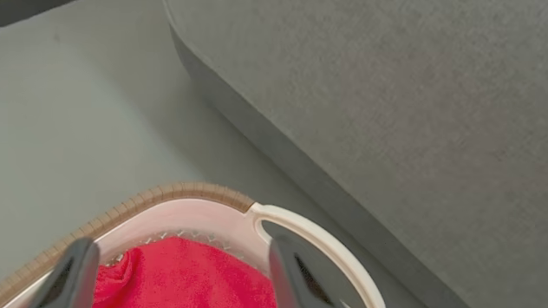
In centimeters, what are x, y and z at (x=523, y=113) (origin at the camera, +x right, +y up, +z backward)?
(14.1, 2.2, -28.5)

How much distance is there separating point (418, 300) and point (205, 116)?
0.323 m

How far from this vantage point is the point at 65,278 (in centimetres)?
8.4

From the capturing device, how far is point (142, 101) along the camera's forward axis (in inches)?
20.62

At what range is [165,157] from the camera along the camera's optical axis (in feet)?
1.589

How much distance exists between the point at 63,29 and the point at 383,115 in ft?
1.459

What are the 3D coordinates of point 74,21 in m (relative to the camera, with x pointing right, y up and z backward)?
(-0.273, 0.187, -0.569)

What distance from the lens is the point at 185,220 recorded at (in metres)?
0.311

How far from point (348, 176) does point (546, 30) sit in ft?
0.553

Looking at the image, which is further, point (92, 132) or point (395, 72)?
point (92, 132)

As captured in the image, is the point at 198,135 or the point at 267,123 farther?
the point at 198,135

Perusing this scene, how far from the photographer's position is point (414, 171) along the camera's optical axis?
344mm

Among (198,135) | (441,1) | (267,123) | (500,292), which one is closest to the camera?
(441,1)

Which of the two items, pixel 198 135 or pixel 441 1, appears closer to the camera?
pixel 441 1

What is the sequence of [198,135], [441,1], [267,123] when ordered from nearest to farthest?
[441,1] → [267,123] → [198,135]

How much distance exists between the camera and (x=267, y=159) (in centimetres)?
52.4

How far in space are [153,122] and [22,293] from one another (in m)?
0.314

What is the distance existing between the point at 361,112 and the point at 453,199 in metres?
0.091

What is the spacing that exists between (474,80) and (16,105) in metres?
0.450

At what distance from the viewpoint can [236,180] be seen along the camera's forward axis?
493 mm

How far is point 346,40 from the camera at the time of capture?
0.330m

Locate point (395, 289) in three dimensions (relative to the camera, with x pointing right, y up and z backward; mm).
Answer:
(131, -149, -485)

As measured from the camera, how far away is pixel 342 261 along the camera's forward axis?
282 millimetres
